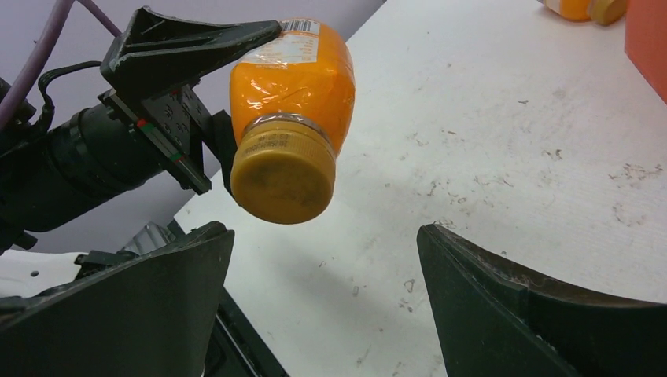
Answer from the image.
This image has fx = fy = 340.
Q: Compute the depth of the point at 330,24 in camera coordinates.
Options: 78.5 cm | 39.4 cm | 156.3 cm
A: 78.5 cm
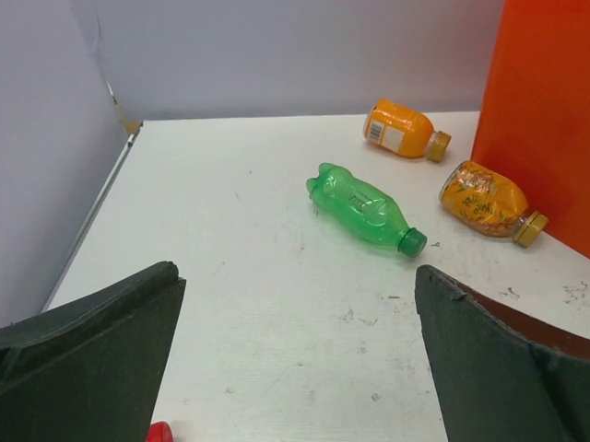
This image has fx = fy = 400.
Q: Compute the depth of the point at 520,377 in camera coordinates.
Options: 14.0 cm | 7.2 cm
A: 7.2 cm
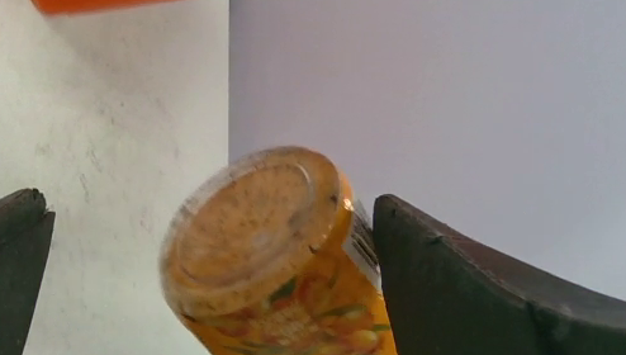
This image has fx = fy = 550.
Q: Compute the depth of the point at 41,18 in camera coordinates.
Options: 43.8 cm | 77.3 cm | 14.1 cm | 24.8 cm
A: 43.8 cm
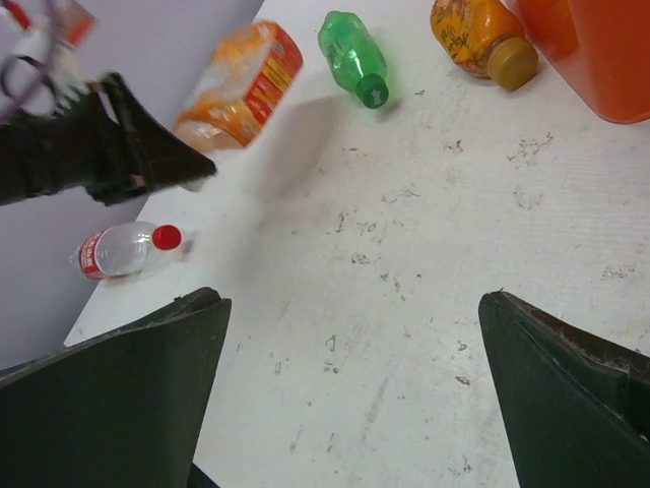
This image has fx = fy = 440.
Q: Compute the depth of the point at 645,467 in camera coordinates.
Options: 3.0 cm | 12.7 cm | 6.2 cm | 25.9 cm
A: 6.2 cm
